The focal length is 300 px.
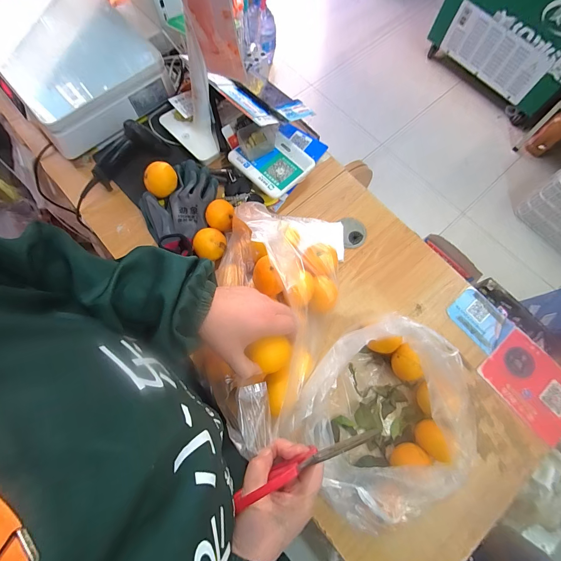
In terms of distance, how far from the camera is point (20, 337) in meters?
0.184

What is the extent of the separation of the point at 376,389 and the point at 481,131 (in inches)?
75.31

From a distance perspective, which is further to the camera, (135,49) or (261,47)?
(261,47)

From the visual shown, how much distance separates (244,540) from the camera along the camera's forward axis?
0.270m

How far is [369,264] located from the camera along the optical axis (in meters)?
0.571

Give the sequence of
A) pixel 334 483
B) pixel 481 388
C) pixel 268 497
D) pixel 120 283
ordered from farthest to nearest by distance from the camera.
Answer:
pixel 481 388 → pixel 334 483 → pixel 120 283 → pixel 268 497

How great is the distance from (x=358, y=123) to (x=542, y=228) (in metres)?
1.111

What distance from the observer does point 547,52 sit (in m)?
1.457

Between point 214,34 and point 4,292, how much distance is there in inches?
17.66

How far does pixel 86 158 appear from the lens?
24.50 inches

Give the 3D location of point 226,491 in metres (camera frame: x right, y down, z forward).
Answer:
(-0.047, 0.187, 0.264)

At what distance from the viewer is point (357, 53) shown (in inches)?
77.06

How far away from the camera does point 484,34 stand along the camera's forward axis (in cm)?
160.3

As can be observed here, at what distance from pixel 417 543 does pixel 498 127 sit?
2.134 metres

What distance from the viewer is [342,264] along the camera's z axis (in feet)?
1.864

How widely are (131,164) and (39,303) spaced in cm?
44.4

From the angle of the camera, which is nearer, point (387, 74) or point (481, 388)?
point (481, 388)

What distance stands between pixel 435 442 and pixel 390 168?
1.576 metres

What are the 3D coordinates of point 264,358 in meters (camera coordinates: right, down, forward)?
(-0.020, 0.096, 0.369)

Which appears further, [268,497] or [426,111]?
[426,111]

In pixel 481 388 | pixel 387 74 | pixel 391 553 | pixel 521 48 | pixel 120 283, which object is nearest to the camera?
pixel 120 283

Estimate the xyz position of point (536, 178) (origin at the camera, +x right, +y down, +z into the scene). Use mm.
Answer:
(1444, -576, 1682)

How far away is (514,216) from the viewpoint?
5.138 ft
